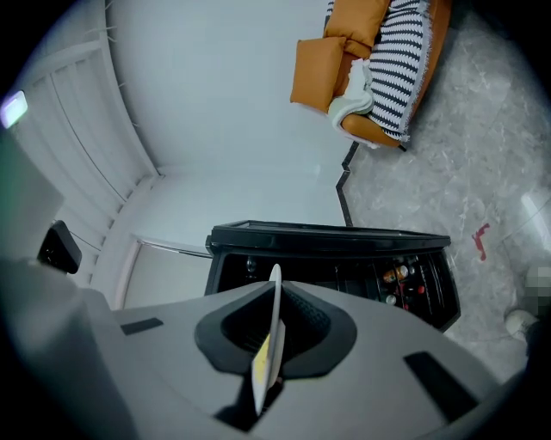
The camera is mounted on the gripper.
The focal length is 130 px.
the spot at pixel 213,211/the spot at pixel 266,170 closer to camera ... spot at pixel 213,211
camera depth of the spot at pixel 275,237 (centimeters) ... 32
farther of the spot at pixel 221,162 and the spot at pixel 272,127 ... spot at pixel 221,162
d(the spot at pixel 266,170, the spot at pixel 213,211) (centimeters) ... 81
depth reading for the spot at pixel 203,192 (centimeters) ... 141
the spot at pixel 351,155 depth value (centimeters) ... 133
